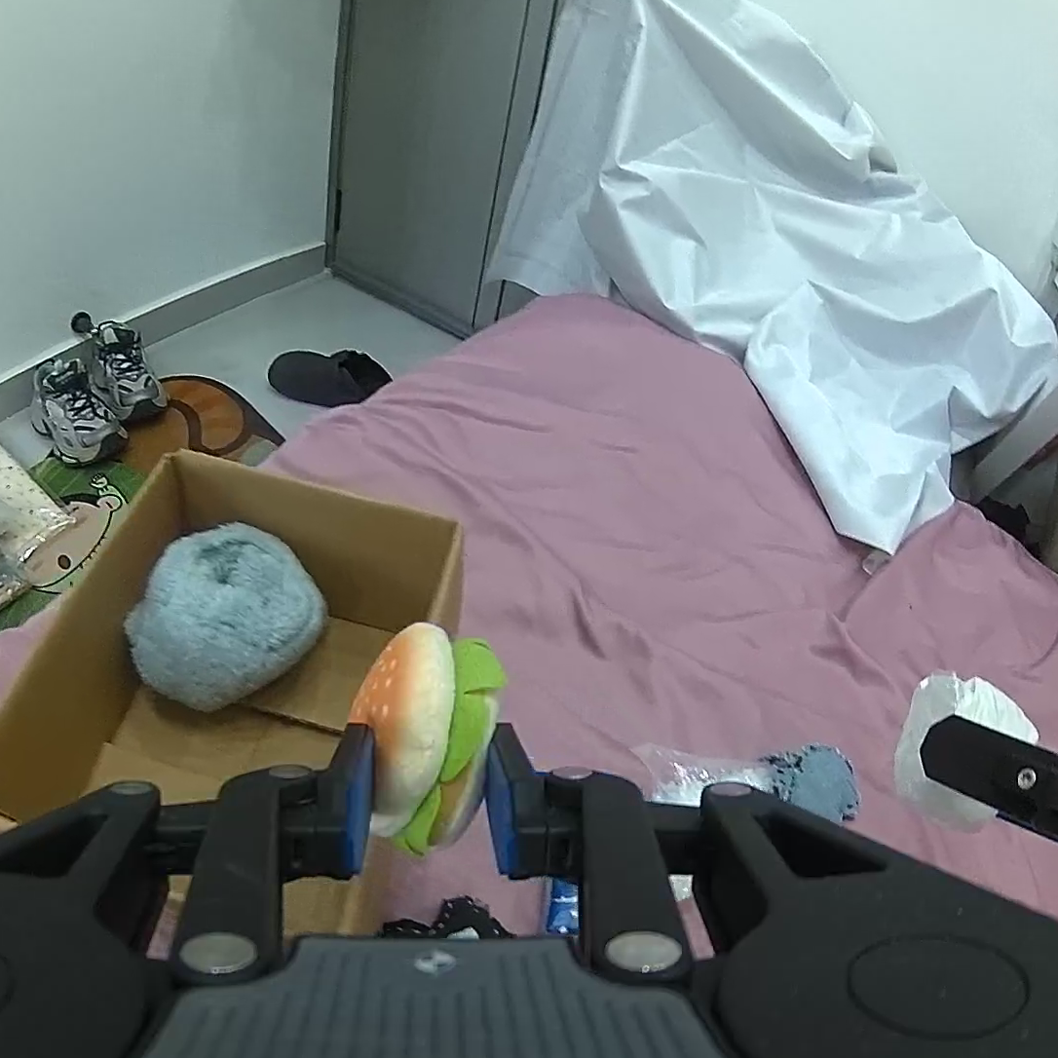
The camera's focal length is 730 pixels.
For someone behind the camera facing the same way, is the cardboard box at (75, 728) on their right-hand side?
no

If the image centre were the origin and the x-axis pointed left, would the cardboard box at (75, 728)'s x value be negative or positive?
positive

Does a leftward nudge carry the grey fluffy cushion at (232, 609) away from the centre or toward the centre of the image?
away from the centre

